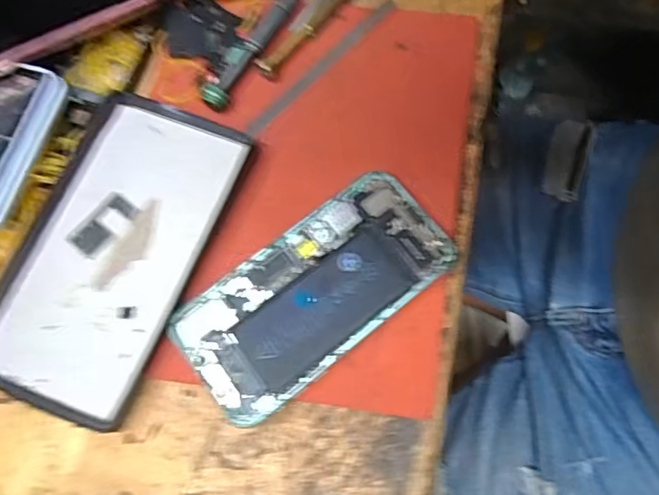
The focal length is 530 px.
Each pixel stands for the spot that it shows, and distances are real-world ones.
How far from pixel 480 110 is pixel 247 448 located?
0.24 meters

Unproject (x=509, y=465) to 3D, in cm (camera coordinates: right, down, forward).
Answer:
(15.2, 18.3, 42.8)

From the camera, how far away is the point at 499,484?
42.6 centimetres

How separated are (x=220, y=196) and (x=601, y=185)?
326 millimetres

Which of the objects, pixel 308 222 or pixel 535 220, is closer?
pixel 308 222

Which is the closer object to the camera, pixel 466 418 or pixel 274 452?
pixel 274 452

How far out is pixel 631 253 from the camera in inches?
14.47

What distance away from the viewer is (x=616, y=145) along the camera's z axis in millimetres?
456

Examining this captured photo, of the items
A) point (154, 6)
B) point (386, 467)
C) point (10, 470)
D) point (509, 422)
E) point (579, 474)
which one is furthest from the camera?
point (509, 422)

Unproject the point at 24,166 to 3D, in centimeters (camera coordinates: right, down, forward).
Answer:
(-17.1, -4.6, 33.2)

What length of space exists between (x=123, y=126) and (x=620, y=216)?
1.262ft

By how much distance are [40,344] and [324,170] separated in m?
0.18

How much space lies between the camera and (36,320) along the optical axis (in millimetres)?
317

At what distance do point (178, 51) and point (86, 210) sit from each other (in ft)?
0.38

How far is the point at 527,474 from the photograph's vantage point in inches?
16.41

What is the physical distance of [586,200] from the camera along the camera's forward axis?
44.9 centimetres

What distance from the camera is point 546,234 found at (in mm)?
464

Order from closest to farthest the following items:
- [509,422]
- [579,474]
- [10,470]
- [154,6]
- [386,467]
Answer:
[386,467] → [10,470] → [154,6] → [579,474] → [509,422]

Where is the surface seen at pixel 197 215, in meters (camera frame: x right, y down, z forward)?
(-0.073, -0.018, 0.319)

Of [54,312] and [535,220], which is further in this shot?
[535,220]

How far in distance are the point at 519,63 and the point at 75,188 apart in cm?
78.4

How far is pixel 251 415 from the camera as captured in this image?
280mm

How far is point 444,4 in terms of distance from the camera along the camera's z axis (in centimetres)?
35.7
